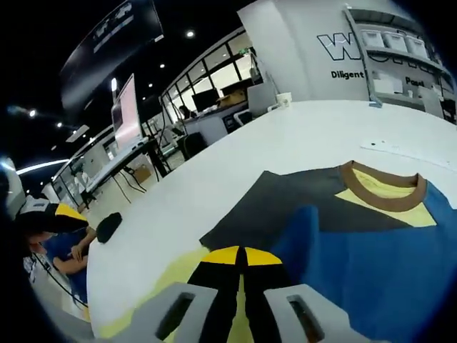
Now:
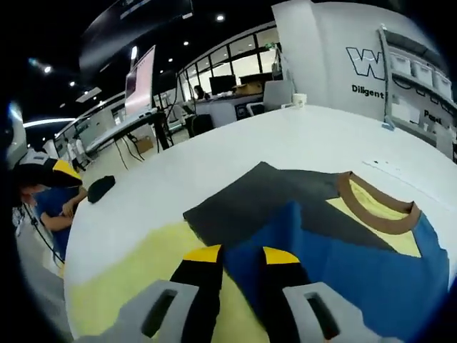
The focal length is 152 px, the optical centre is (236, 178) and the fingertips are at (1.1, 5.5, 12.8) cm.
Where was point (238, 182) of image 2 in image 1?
[246, 197]
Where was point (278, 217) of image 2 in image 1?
[292, 224]
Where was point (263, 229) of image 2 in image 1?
[280, 240]
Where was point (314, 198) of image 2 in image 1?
[322, 196]
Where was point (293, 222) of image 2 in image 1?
[310, 227]
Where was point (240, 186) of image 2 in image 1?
[249, 200]
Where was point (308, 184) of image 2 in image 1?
[313, 183]
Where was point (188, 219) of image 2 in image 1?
[205, 244]
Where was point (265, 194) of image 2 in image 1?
[275, 203]
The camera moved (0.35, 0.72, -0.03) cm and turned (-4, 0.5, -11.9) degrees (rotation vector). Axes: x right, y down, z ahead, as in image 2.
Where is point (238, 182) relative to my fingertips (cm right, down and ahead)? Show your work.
Same point in image 1: (246, 197)
Lens distortion: small
Without the rotation = (246, 197) rotated by (4, -0.5, 11.9) degrees = (242, 188)
Disparity in y = 188 − 182 = 6 px, too small to triangulate
Depth ≈ 19.8 cm
Right of the camera = (x − centre x) × depth / focal length = (238 − 236) × 19.8 / 152 = 0.3 cm
Down from the camera = (y − centre y) × depth / focal length = (182 − 178) × 19.8 / 152 = 0.5 cm
From the fingertips = (right, down, depth) − fingertips = (0.3, 0.5, 19.8) − (1.1, 5.5, 12.8) = (-0.8, -5.0, 7.0) cm
If I closed now, would that point be between the fingertips? no
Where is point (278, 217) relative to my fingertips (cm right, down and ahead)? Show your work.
Same point in image 1: (292, 224)
Lens distortion: small
Without the rotation = (292, 224) rotated by (4, -0.5, 11.9) degrees = (280, 223)
Disparity in y = 223 − 217 = 6 px, too small to triangulate
Depth ≈ 14.6 cm
Right of the camera ≈ 4.2 cm
Down from the camera ≈ 3.9 cm
From the fingertips = (right, down, depth) − fingertips = (4.2, 3.9, 14.6) − (1.1, 5.5, 12.8) = (3.1, -1.6, 1.8) cm
If I closed now, would that point be between the fingertips? no
